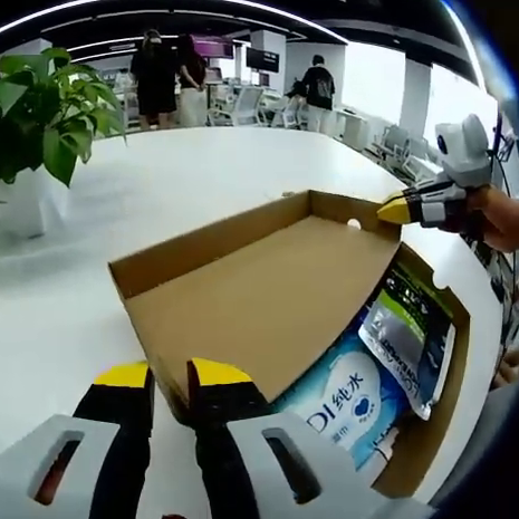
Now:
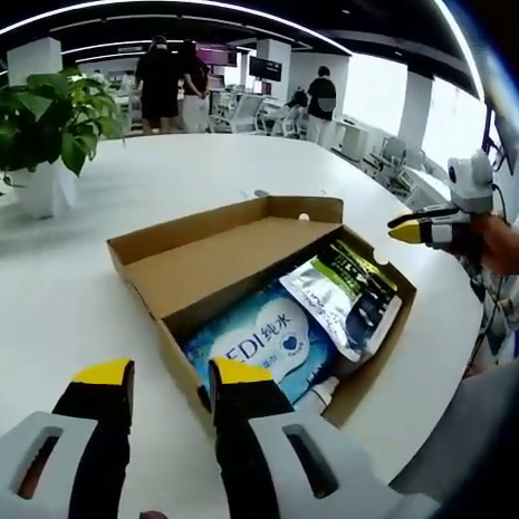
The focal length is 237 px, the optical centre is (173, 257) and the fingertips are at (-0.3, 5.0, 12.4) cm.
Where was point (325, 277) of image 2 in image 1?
[395, 316]
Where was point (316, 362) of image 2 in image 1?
[385, 422]
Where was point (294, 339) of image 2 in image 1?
[366, 402]
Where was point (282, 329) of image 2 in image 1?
[355, 392]
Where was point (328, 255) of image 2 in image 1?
[393, 284]
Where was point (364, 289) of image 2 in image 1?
[428, 324]
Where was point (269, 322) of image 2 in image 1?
[341, 385]
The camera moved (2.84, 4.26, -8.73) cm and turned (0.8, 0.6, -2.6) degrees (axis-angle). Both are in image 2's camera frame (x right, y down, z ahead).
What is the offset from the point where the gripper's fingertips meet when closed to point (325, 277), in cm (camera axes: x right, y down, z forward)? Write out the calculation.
In image 1: (395, 316)
Lens distortion: too large to triangulate
Depth by eye ~ 22.3 cm
Right of the camera ~ 16.8 cm
Down from the camera ~ 2.2 cm
From the fingertips = (right, down, depth) - fingertips = (16.8, 2.2, 22.3) - (-0.3, 5.0, 12.4) = (17.1, -2.8, 9.9) cm
Would the fingertips close on that exact spot? no
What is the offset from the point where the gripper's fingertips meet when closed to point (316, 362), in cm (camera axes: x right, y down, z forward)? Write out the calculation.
In image 1: (385, 422)
Lens distortion: too large to triangulate
Depth by eye ~ 18.2 cm
Right of the camera ~ 13.8 cm
Down from the camera ~ 10.1 cm
From the fingertips = (right, down, depth) - fingertips = (13.8, 10.1, 18.2) - (-0.3, 5.0, 12.4) = (14.1, 5.1, 5.8) cm
Would the fingertips close on that exact spot? no
